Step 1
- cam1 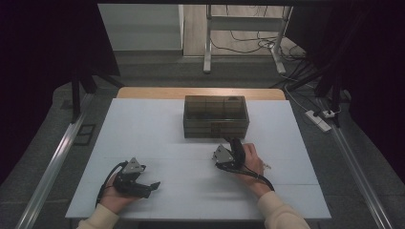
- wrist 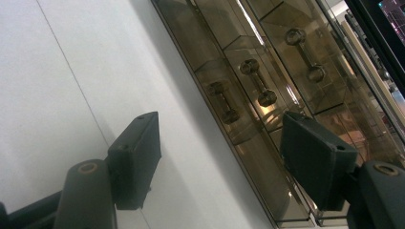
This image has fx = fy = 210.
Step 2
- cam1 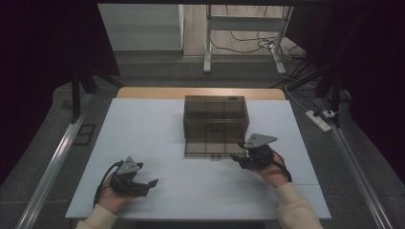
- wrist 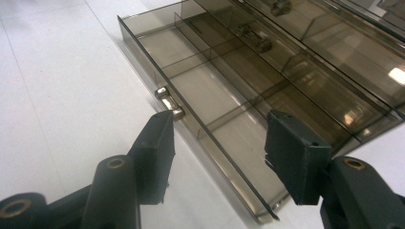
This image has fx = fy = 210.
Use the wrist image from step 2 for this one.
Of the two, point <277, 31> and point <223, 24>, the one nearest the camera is point <277, 31>.
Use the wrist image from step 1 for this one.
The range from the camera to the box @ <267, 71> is 140 mm.
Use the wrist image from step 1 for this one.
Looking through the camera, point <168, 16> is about 179 mm away.
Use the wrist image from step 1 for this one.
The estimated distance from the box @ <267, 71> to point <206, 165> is 79 mm.
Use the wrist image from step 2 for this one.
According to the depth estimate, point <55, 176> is 148 mm from the camera.
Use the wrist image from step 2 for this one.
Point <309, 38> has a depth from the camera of 145 mm.
